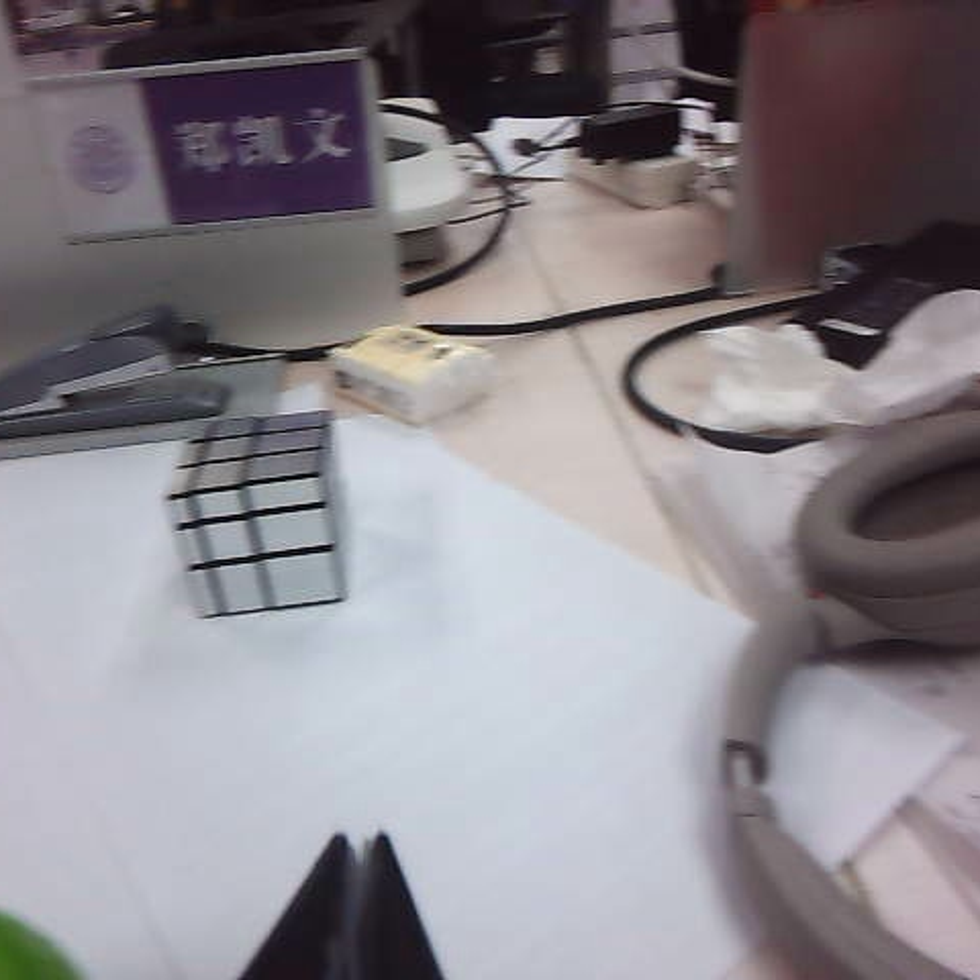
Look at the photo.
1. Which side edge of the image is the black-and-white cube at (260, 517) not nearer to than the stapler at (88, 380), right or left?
Left
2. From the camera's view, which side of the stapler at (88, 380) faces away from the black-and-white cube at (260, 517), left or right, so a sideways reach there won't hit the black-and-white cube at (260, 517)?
Left
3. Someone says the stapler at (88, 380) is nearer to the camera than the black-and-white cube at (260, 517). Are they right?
No
